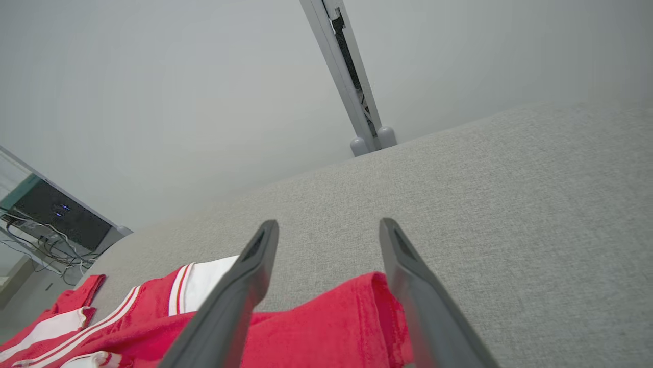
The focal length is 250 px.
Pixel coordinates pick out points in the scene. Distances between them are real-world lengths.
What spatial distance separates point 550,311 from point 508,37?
20.55 inches

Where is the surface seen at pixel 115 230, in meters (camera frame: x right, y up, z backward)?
(-1.354, -0.169, -1.570)

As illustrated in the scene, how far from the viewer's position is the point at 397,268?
0.08 meters

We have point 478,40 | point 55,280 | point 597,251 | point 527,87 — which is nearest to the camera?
point 597,251

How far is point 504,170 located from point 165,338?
35.2cm

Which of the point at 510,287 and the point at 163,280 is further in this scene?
the point at 163,280

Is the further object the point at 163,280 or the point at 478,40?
the point at 478,40

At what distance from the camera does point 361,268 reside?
0.22 metres

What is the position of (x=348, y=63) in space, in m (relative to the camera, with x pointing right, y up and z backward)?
(0.043, 0.292, -0.518)

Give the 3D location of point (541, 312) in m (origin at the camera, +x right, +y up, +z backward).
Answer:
(0.132, -0.067, -0.152)

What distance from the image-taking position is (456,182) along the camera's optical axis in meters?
0.25

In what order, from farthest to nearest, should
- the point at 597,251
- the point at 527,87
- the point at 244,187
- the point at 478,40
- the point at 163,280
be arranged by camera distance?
the point at 244,187 → the point at 527,87 → the point at 478,40 → the point at 163,280 → the point at 597,251

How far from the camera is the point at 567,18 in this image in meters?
0.42

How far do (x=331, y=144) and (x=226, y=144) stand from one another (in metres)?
0.27

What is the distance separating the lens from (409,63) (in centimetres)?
50.3

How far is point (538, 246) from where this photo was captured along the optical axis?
17.8 cm

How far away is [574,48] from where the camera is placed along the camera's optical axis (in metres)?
0.45

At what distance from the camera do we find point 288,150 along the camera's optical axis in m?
0.66

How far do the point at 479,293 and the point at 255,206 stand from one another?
0.991 feet

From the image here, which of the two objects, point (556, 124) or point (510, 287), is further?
point (556, 124)

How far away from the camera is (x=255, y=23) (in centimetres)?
46.6

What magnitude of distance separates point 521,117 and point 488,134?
0.141 ft

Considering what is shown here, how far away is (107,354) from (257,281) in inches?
9.69
